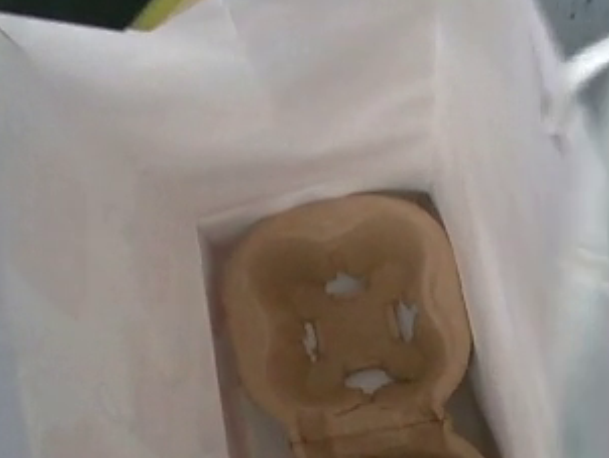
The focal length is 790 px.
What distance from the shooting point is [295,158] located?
315 millimetres

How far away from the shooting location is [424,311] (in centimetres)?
35.8

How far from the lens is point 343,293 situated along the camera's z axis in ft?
1.257

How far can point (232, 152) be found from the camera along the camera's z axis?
0.296m

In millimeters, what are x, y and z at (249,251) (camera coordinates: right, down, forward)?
(-26, 11, 365)

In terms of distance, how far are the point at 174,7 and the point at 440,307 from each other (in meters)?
0.233

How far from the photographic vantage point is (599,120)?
1.340ft

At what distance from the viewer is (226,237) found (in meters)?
0.372

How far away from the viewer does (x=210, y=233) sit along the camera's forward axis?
0.366 m

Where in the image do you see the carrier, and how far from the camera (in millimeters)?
(359,422), 338 millimeters

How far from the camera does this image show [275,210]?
364 millimetres

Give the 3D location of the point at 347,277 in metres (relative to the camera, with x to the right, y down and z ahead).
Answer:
(0.021, 0.024, 0.382)
